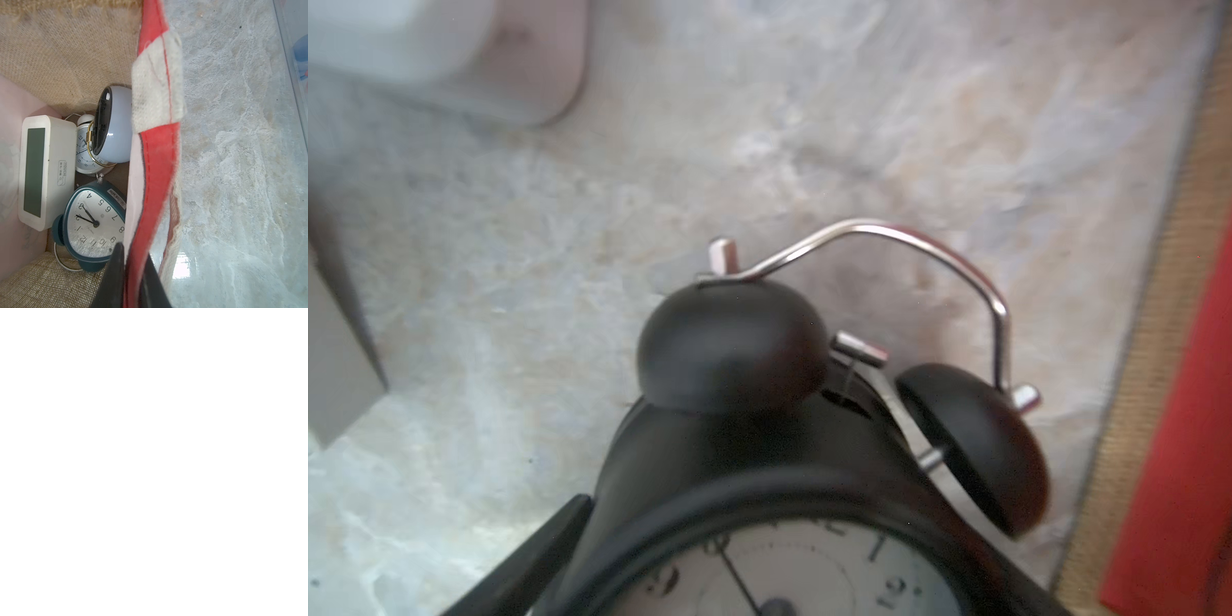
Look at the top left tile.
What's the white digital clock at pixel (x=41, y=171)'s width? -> 7.9 cm.
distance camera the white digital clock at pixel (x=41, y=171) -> 23.4 cm.
